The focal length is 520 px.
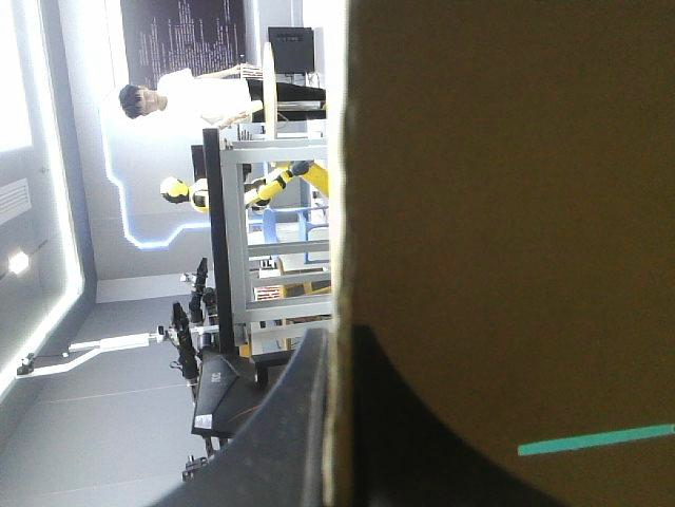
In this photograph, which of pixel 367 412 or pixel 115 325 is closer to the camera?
pixel 367 412

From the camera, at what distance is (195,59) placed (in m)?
4.600

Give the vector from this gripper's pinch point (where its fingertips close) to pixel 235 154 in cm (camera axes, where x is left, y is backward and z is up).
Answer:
(31.3, -154.5, 26.4)

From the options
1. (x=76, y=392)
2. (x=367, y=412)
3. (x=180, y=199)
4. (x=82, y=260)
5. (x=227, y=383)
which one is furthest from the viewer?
(x=82, y=260)

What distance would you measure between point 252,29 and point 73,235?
2.531 metres

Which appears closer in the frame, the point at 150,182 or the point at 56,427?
the point at 56,427

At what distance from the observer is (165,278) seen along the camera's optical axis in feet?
17.690

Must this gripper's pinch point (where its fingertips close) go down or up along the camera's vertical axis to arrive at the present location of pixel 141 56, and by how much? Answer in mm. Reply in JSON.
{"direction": "up", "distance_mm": 1519}

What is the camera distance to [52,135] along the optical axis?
4.584 metres

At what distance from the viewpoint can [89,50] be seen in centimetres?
466.3

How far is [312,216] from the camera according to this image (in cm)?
478.7

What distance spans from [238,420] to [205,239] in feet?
13.255

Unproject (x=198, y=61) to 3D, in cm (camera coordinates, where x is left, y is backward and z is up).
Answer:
(118.2, -460.8, 145.7)

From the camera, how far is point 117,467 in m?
3.444

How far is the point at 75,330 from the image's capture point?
497.9 cm

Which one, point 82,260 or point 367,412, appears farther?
point 82,260

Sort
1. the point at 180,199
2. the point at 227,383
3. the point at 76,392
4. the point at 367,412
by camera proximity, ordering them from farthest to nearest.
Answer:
1. the point at 76,392
2. the point at 180,199
3. the point at 227,383
4. the point at 367,412

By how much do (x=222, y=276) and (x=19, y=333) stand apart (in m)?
3.308

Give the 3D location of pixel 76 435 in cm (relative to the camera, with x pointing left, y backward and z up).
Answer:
(180.3, -370.1, -146.2)

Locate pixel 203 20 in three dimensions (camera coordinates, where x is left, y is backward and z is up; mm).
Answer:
(1115, -4496, 1771)

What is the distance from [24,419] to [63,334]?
1.093 m

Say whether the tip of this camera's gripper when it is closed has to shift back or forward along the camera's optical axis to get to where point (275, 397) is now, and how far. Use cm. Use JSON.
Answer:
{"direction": "back", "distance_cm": 3.4}

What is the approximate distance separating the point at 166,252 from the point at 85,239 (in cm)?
76.0

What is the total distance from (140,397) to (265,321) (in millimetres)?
2372

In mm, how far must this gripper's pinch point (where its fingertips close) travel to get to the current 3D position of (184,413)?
4179

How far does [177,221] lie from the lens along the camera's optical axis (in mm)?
5233

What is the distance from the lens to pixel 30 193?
442.3cm
